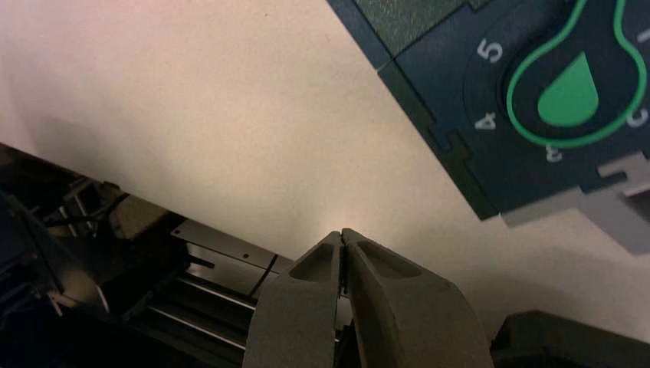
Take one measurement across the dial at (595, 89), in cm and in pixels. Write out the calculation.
Real size ≈ 4.0 cm
Endpoints: (545, 41), (626, 118)
Size in the image = √((626 - 545)² + (118 - 41)²) = 112 px
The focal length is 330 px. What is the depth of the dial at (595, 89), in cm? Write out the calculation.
Distance = focal length · real size / size in the image = 330 · 4.0 / 112 = 11.8 cm
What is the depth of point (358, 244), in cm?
11.8
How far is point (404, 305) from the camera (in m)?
0.075
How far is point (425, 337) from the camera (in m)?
0.070
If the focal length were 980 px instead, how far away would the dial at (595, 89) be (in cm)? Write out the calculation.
Distance = focal length · real size / size in the image = 980 · 4.0 / 112 = 35.0 cm
